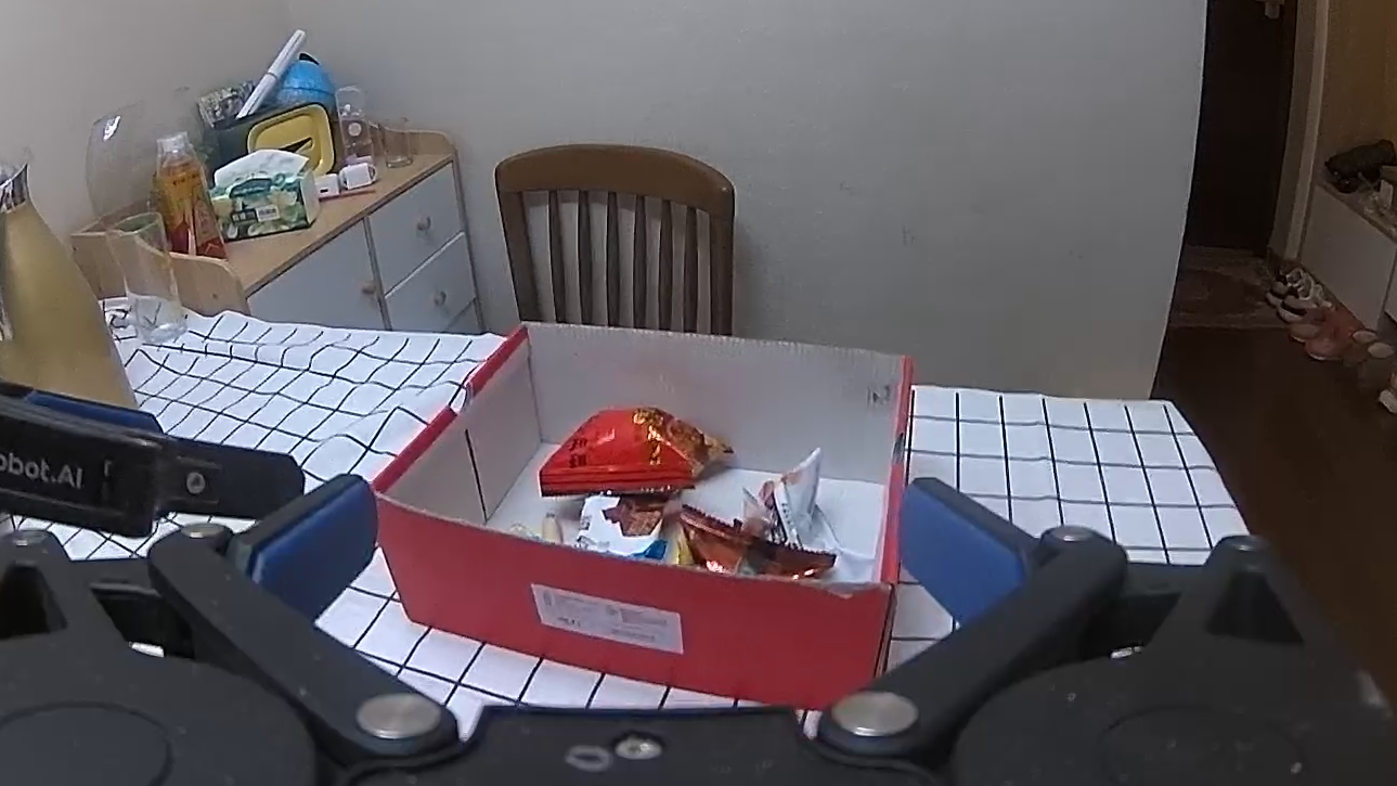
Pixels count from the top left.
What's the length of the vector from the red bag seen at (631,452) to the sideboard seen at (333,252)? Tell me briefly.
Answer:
Close to 70.4 centimetres.
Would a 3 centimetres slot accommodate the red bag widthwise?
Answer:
no
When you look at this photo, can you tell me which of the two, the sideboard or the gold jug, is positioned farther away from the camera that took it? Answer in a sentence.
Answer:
The sideboard, it's more distant.
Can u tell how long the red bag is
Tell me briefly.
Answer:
Around 12.4 centimetres long.
